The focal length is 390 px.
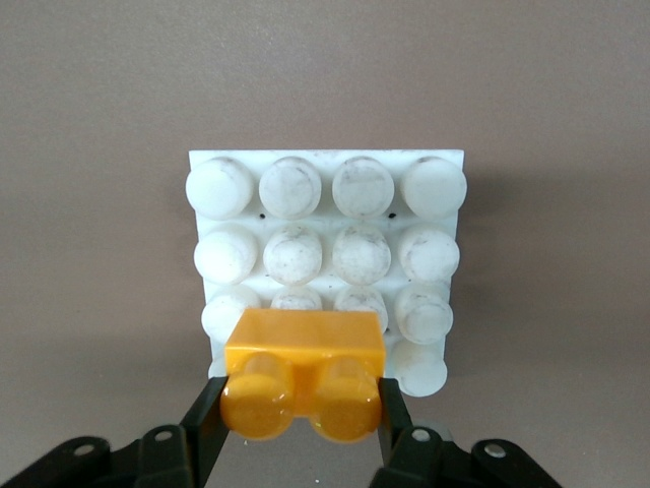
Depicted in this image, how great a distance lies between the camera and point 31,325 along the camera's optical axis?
216mm

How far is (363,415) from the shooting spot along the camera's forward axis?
0.449ft

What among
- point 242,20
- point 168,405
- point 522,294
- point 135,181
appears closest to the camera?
point 242,20

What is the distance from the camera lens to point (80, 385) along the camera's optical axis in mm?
228

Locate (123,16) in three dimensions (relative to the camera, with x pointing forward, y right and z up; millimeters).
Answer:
(169, -89, 100)

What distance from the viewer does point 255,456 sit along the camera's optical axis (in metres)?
0.25

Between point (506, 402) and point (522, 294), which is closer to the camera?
point (522, 294)

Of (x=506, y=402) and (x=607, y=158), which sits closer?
(x=607, y=158)

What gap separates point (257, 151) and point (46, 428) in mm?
214

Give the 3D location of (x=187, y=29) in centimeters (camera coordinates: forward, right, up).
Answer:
(17.1, -6.2, 9.6)

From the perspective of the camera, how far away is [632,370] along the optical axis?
227 millimetres

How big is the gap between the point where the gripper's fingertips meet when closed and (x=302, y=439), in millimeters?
96

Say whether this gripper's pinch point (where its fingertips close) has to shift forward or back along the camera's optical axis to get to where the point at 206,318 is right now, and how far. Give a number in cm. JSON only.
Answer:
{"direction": "forward", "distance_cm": 3.2}

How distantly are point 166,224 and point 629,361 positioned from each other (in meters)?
0.27

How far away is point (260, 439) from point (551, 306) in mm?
169

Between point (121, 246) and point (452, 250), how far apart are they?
0.545 ft

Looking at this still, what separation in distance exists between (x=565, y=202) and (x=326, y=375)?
14.8 centimetres

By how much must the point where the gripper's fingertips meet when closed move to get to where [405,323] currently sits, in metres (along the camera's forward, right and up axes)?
(0.032, 0.049, 0.025)

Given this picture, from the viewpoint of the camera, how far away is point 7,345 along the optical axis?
0.22 metres

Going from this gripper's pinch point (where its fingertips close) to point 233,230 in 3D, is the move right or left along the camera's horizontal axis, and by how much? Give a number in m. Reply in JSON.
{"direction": "left", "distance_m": 0.036}

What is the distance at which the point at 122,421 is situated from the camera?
0.775 ft

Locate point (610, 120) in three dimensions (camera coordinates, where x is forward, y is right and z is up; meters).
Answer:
(0.184, 0.133, 0.060)

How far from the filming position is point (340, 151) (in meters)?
0.19

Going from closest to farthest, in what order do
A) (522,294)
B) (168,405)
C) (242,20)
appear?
(242,20), (522,294), (168,405)

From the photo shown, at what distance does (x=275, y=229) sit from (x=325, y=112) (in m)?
0.06

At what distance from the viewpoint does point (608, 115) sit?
0.18m

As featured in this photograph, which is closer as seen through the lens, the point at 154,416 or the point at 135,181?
the point at 135,181
